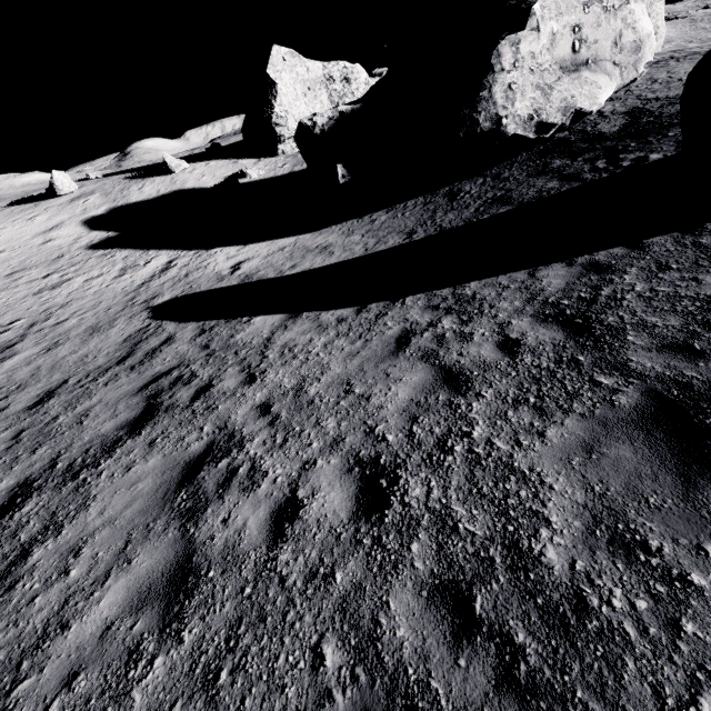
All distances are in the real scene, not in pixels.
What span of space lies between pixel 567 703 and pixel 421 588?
3.54 ft

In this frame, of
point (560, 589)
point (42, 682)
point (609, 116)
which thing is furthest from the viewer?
point (609, 116)

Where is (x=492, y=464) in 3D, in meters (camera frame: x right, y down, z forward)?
(1.45, 1.15, 3.75)

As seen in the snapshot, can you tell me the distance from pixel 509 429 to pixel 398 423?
1372mm

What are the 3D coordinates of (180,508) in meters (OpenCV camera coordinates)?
(-2.21, 1.93, 4.50)

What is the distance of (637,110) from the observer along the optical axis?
16.3m

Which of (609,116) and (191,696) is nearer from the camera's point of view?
(191,696)

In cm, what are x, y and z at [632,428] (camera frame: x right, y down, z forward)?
(282, 74, 361)

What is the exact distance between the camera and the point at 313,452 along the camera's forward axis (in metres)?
4.73

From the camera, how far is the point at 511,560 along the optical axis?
2.87m

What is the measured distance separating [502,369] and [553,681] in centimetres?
359

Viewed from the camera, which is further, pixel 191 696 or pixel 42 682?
pixel 42 682

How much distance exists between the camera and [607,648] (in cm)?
225

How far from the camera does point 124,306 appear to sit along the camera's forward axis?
1415 centimetres

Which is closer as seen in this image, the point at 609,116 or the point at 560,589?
the point at 560,589

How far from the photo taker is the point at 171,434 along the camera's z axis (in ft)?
19.9

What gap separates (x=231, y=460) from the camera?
506cm

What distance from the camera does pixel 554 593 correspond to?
2.58 meters

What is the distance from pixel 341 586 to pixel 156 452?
4.07 meters

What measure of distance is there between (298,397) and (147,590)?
319cm

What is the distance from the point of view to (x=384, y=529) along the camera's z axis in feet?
11.4

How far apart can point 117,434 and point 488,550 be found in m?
6.56

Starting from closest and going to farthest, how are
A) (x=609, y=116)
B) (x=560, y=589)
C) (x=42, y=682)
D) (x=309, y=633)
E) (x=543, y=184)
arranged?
(x=560, y=589)
(x=309, y=633)
(x=42, y=682)
(x=543, y=184)
(x=609, y=116)
